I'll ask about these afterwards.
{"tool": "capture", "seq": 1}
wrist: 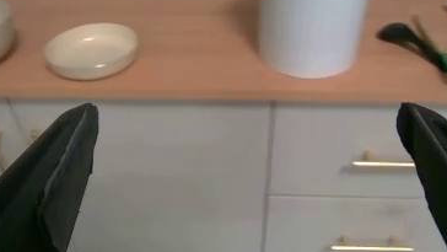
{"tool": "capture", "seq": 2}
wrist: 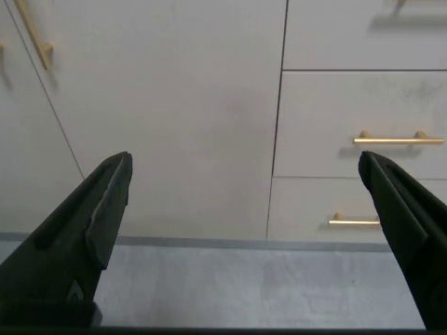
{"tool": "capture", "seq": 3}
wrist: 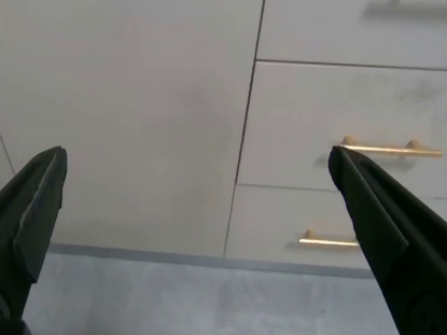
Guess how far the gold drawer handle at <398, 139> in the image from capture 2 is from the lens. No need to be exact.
52 centimetres
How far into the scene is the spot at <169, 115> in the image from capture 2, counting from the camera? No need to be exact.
52 centimetres
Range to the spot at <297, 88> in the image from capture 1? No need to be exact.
53 centimetres
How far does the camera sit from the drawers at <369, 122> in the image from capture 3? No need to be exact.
53 centimetres
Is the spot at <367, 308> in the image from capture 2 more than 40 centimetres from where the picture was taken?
yep
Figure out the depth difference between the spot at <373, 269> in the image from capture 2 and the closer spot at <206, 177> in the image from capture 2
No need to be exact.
15 centimetres
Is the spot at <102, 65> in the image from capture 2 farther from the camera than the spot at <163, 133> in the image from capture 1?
nope
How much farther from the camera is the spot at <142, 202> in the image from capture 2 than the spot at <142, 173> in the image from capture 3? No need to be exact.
10 centimetres
